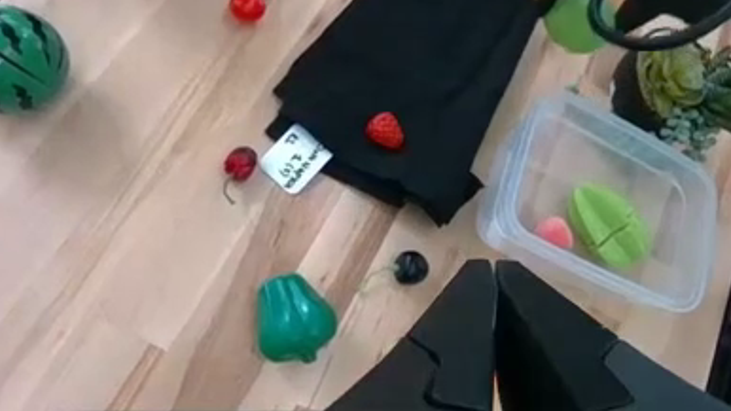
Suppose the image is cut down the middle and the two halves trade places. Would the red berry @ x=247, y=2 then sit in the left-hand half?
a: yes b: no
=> b
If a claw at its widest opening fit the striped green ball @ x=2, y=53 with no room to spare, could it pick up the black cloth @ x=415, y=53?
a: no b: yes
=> a
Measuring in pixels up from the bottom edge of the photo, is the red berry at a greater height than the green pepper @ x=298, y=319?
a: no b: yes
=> b
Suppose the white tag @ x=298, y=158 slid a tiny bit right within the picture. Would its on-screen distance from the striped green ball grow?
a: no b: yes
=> b
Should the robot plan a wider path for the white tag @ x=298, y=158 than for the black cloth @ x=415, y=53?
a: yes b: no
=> b
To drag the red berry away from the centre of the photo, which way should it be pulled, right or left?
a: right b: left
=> b
